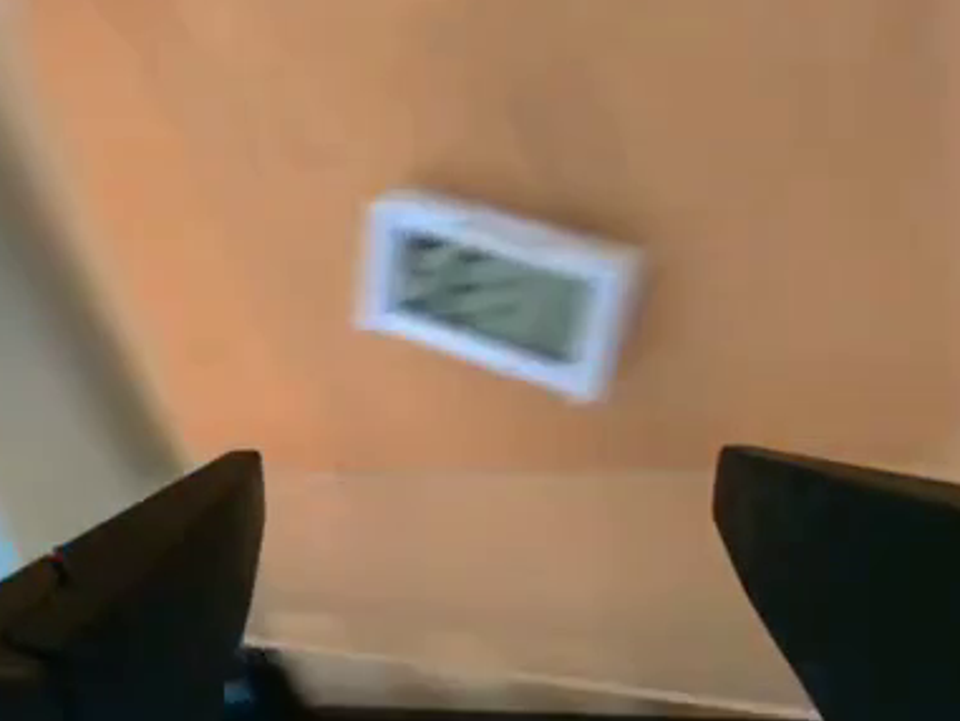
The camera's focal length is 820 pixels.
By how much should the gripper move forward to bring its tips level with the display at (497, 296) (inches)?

3.6

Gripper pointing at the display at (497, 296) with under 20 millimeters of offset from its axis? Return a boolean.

true

